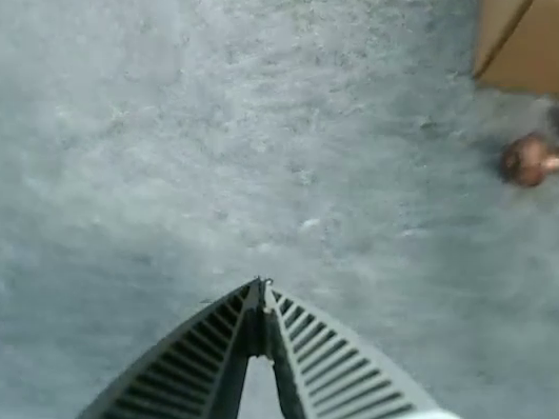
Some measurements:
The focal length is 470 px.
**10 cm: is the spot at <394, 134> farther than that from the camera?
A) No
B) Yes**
B) Yes

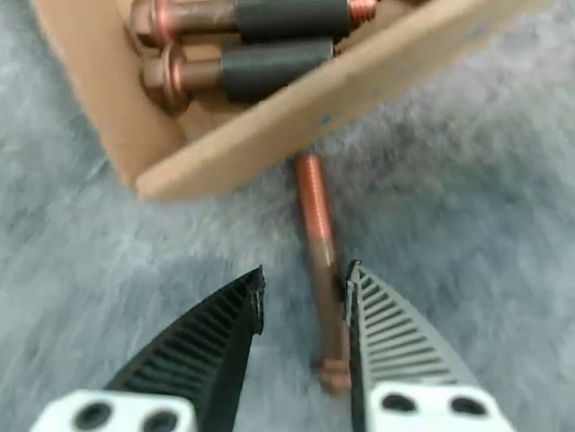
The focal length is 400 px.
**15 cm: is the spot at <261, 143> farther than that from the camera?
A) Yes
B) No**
B) No

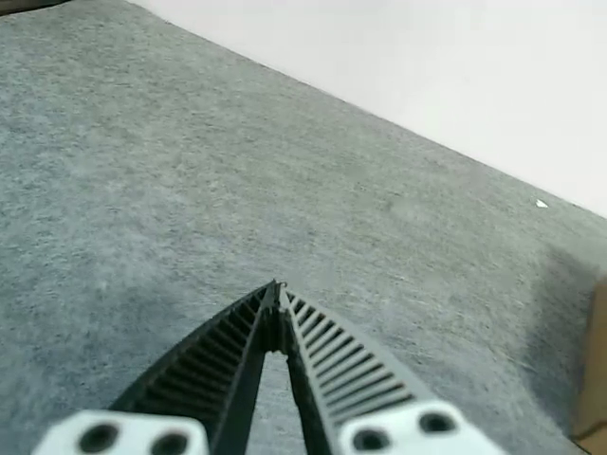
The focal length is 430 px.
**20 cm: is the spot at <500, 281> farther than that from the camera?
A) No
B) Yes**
B) Yes

